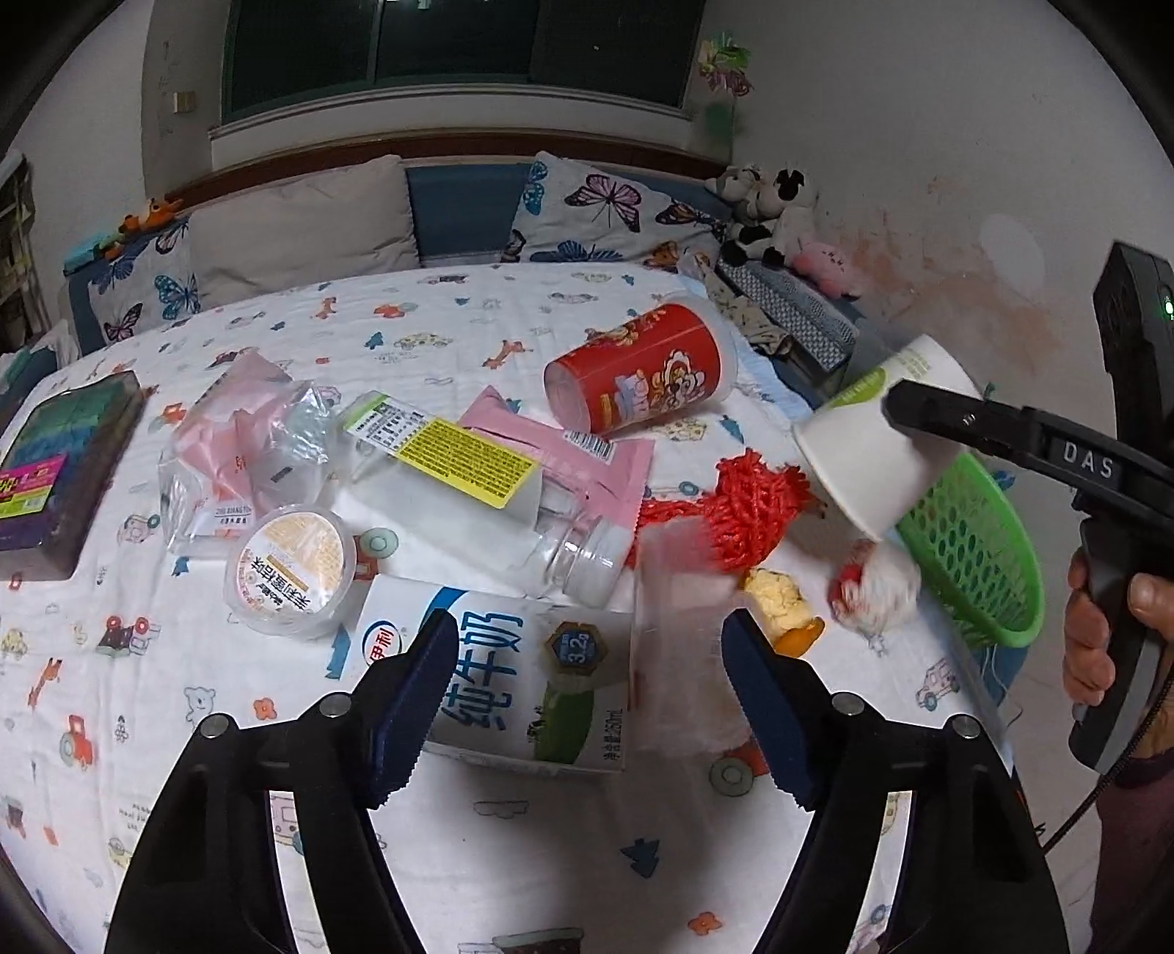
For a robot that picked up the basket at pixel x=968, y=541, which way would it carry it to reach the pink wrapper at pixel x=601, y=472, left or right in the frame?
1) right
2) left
2) left
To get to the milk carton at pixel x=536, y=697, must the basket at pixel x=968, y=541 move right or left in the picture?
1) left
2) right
1) left
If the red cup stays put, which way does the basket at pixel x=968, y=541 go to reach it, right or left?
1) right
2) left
2) left
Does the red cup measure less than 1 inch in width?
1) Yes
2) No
2) No
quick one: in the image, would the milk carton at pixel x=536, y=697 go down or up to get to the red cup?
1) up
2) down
1) up
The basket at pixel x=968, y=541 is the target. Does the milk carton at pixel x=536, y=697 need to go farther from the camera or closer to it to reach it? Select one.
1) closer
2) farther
2) farther
